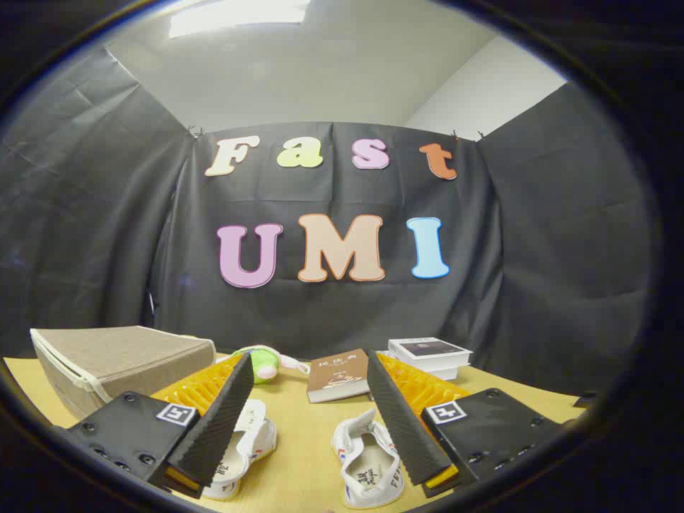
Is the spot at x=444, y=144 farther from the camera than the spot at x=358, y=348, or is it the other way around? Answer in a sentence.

Of the spot at x=444, y=144 and the spot at x=358, y=348, the one sitting further away is the spot at x=444, y=144.

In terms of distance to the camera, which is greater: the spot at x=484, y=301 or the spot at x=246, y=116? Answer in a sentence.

Comparing the spot at x=246, y=116 and the spot at x=484, y=301, the more distant object is the spot at x=246, y=116.

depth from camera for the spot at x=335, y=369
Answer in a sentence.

From the viewpoint of this photo, the spot at x=335, y=369 is 21.4 in away.

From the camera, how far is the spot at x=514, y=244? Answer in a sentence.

Measured from the camera, the spot at x=514, y=244 is 39.6 in away.

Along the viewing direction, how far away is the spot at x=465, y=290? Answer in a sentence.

The spot at x=465, y=290 sits 39.1 in from the camera.

